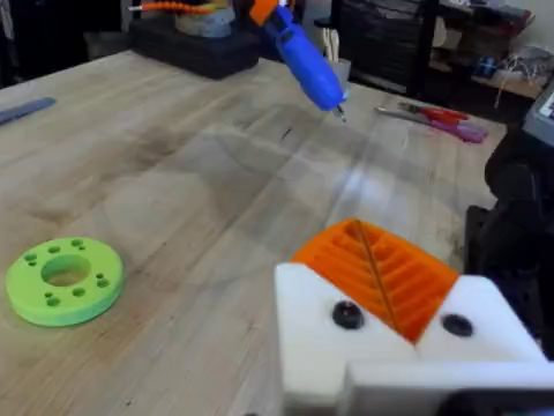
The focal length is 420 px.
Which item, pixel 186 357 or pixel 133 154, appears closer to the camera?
pixel 186 357

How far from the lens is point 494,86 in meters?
1.632

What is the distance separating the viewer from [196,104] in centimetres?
70.4

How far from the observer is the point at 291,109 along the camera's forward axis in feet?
2.489

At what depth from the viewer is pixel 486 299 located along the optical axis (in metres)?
0.122

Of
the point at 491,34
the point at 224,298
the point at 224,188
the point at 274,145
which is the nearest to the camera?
the point at 224,298

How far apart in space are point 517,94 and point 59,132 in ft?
5.391

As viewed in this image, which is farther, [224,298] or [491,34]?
[491,34]

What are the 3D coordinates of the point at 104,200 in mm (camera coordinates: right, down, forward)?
(-190, -8, 452)

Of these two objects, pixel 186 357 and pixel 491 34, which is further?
pixel 491 34

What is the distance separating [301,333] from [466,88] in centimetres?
180.3

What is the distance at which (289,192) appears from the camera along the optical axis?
0.529m

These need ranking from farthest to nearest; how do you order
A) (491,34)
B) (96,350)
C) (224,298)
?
(491,34) > (224,298) > (96,350)

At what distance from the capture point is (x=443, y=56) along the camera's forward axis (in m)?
1.702

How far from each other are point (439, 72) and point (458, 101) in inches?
5.87

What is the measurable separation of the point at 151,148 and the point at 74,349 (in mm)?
318

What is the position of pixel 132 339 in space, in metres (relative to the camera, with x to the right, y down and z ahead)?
(-0.112, 0.101, 0.319)

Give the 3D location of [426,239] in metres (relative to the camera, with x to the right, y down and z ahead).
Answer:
(0.173, 0.037, 0.498)

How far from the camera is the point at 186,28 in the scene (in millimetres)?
822

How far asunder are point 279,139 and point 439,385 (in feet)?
1.913

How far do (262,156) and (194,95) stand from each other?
22.6 cm

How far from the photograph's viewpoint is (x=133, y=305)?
1.131 feet

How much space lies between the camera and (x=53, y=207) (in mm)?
429
